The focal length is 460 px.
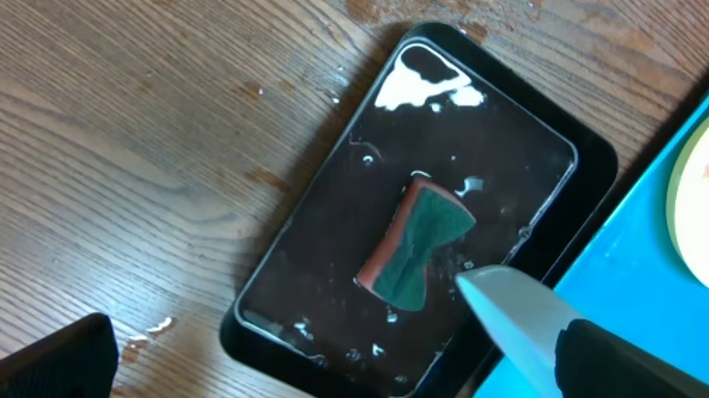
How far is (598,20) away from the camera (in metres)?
0.340

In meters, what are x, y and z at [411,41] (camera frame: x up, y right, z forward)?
(0.111, 0.040, 0.319)

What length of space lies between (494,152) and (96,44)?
293 millimetres

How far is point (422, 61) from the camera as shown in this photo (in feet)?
1.065

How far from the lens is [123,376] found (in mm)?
357

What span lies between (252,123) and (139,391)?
23.3cm

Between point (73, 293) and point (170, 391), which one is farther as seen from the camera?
point (170, 391)

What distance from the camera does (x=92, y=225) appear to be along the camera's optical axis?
12.72 inches

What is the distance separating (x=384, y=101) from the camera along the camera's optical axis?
1.077 feet

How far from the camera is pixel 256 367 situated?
0.345 m

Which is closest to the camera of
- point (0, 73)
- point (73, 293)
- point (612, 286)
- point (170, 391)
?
point (0, 73)

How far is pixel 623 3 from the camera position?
1.115 feet

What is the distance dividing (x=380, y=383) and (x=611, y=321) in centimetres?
21.0

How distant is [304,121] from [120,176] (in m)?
0.137

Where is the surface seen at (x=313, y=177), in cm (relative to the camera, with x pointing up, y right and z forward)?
(1.6, -3.1, 33.8)

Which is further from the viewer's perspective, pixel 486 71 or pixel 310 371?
pixel 310 371

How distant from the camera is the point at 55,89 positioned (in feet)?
0.970

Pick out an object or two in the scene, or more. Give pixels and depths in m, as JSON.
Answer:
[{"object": "green-and-brown sponge", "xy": [418, 248], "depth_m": 0.339}, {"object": "black tray", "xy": [307, 234], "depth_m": 0.345}]
